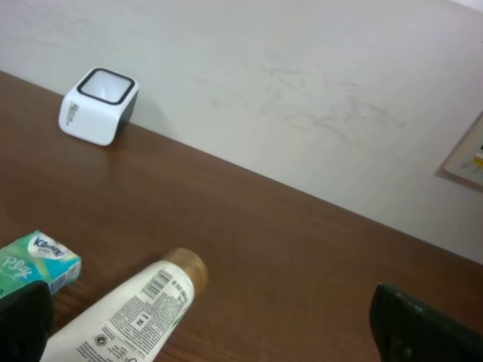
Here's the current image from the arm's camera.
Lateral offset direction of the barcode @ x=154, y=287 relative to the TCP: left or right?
left

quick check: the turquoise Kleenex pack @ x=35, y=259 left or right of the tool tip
left

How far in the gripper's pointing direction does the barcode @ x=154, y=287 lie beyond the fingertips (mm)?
approx. 128 millimeters

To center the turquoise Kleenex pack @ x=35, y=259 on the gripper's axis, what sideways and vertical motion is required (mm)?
141 millimeters to the left / 95 millimeters down

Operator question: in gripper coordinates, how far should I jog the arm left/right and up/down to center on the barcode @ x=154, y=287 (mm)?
45 millimeters to the left / 114 millimeters down

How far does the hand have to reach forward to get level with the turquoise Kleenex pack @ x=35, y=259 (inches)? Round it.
approx. 5 inches

